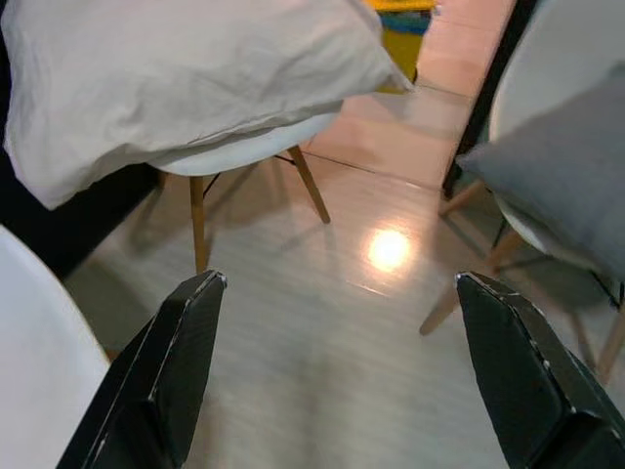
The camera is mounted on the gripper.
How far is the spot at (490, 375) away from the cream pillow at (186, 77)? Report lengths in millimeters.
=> The direct distance between the spot at (490, 375) and the cream pillow at (186, 77) works out to 599 millimeters.
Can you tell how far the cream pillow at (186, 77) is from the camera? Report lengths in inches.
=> The cream pillow at (186, 77) is at a depth of 22.8 inches.
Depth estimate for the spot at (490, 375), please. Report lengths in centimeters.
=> The distance between the lens and the spot at (490, 375) is 9.0 centimeters.
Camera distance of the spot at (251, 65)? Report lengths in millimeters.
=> From the viewpoint of this photo, the spot at (251, 65) is 554 millimeters away.
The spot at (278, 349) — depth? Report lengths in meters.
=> The estimated depth of the spot at (278, 349) from the camera is 0.862 meters.
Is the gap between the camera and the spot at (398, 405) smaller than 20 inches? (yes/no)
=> no
